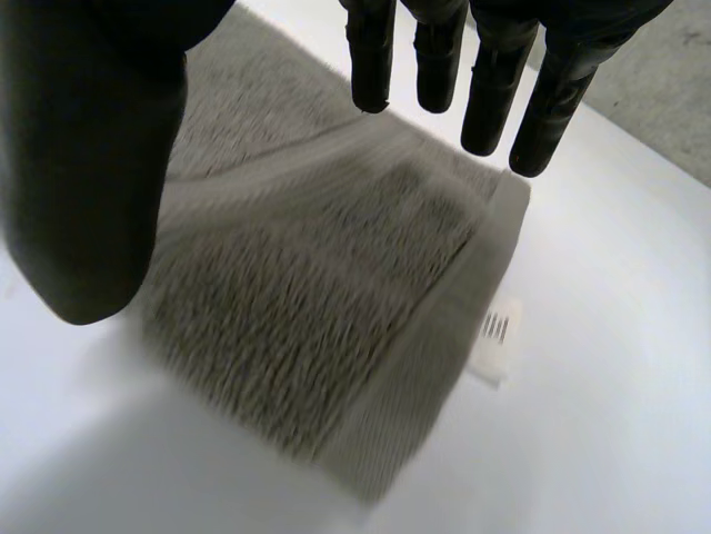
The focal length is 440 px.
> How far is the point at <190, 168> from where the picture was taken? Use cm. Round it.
Depth: 18 cm.
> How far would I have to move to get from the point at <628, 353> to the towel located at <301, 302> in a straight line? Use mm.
~162 mm
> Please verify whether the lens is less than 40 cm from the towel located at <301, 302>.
yes
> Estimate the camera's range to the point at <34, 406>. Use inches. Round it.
That's 4 in.
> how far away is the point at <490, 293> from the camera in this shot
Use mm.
The point at <490, 293> sits about 198 mm away.
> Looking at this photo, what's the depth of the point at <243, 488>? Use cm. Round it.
Approximately 11 cm.
